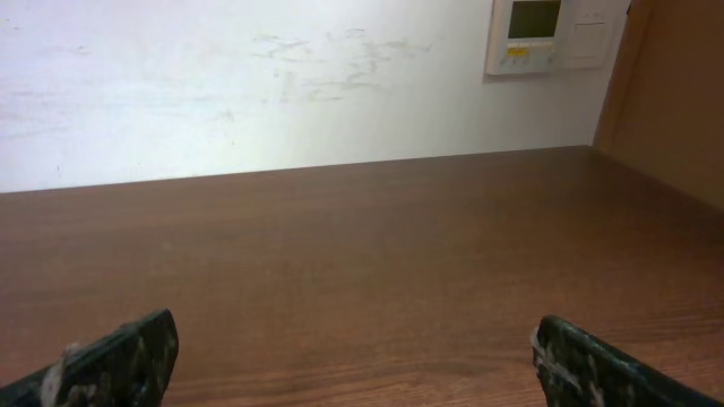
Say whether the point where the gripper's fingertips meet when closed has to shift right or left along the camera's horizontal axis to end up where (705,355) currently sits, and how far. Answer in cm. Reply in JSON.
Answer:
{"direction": "right", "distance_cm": 27.4}

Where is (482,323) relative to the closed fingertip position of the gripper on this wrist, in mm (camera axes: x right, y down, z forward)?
(108, 72, 226)

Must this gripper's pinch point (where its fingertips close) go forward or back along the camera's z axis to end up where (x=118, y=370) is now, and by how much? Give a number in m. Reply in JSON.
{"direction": "back", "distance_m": 0.023}

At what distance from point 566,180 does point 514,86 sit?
0.594ft

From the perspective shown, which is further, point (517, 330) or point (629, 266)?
point (629, 266)

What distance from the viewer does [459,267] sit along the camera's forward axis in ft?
1.280

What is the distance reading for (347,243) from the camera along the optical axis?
1.414 ft

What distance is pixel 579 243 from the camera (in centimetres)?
42.5

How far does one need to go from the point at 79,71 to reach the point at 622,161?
0.863 meters

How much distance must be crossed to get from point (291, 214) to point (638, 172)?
0.558 m

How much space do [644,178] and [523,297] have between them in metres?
0.393

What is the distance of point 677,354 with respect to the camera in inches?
11.40

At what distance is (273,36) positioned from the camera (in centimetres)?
52.5

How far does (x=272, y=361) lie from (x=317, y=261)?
129 mm

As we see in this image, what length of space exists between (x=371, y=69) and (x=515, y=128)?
286 millimetres

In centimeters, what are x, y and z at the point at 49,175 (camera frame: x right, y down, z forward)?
(-47.7, -4.0, 55.9)

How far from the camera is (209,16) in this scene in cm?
50.0

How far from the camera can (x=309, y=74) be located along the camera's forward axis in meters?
0.557

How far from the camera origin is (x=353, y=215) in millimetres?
486

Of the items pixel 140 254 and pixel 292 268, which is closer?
pixel 292 268

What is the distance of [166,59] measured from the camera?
515mm

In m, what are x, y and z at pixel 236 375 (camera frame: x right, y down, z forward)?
(-0.093, 0.133, 0.279)

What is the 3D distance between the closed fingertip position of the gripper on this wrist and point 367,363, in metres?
0.214

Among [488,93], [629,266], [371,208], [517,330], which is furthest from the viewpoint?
[488,93]

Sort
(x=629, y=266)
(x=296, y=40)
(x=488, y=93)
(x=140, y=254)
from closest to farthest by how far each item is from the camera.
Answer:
(x=629, y=266)
(x=140, y=254)
(x=296, y=40)
(x=488, y=93)

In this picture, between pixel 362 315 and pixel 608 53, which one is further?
pixel 608 53

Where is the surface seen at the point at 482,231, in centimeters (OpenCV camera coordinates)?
(15.1, 3.6, 44.9)
